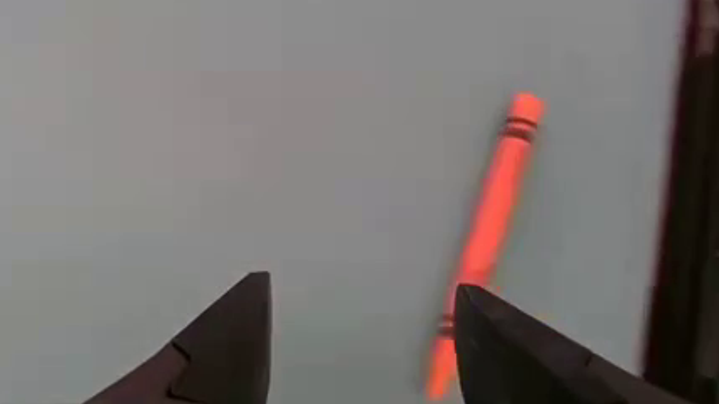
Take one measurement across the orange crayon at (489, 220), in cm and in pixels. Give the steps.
Real span ~ 8.5 cm
Endpoints: (430, 399), (532, 94)
Apparent span = sqrt((532 - 430)**2 + (399 - 94)**2) = 322 px
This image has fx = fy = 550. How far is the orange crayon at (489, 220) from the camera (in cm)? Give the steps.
Depth = focal length * real span / apparent span = 550 * 8.5 / 322 = 14.5 cm
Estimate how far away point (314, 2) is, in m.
0.15
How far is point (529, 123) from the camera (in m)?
0.15
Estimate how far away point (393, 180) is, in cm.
14.5
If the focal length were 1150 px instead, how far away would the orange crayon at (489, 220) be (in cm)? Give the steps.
Depth = focal length * real span / apparent span = 1150 * 8.5 / 322 = 30.4 cm
